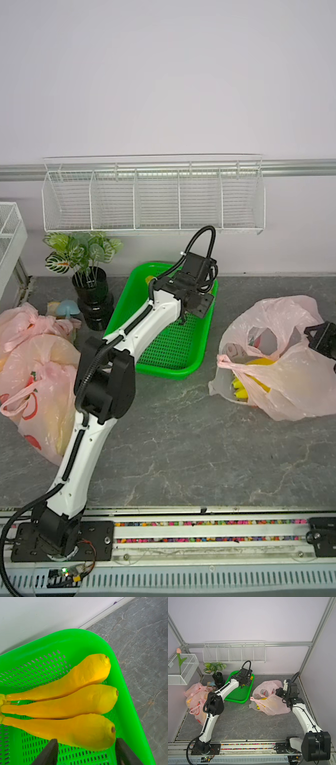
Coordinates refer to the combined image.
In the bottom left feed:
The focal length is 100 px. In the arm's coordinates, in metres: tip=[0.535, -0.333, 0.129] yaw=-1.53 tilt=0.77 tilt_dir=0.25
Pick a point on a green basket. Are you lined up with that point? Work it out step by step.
Green basket: pixel (79, 638)
Where the gripper would land if it went straight down: (84, 744)
Offset right in the image ≈ -0.006 m
Offset up in the image ≈ 0.113 m
Image right, in the arm's axes = (cos(yaw), sin(yaw)) = (cos(-1.53), sin(-1.53)) = (0.041, -0.999)
Image up, in the arm's axes = (-sin(yaw), cos(yaw)) = (0.999, 0.041)
Move = offset right * image right + offset up * image up = -0.006 * (0.041, -0.999) + 0.113 * (0.999, 0.041) = (0.113, 0.011) m
New position = tip + move = (0.535, -0.333) + (0.113, 0.011) = (0.648, -0.322) m
Length of the move = sqrt(0.113^2 + 0.011^2) = 0.114 m
Lined up (within 0.02 m)? 0.114 >= 0.02, so no
